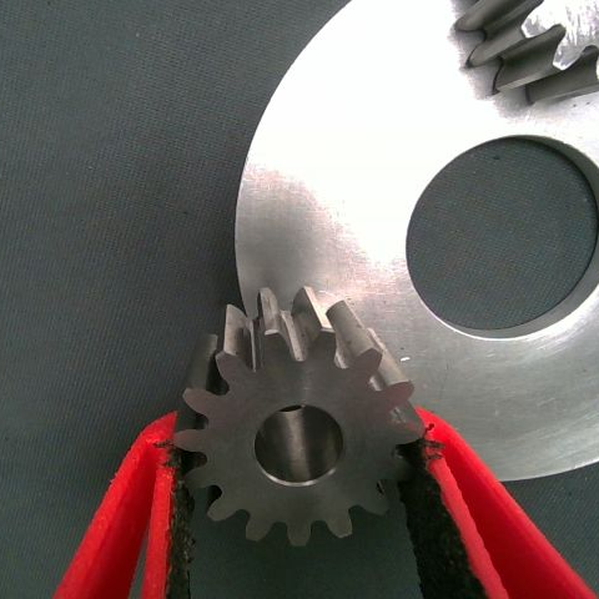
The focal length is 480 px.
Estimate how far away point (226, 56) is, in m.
0.104
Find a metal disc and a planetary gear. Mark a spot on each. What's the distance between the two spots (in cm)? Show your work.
Metal disc: pixel (379, 102), depth: about 10.0 cm
Planetary gear: pixel (300, 436), depth: about 8.9 cm
Gap across the image: about 6.9 cm
Depth gap = 10.0 - 8.9 = 1.1 cm
Total distance = sqrt(gap across the image^2 + depth gap^2) = sqrt(6.9^2 + 1.1^2) = 7.0 cm
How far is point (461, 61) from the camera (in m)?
0.097
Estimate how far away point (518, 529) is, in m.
0.064
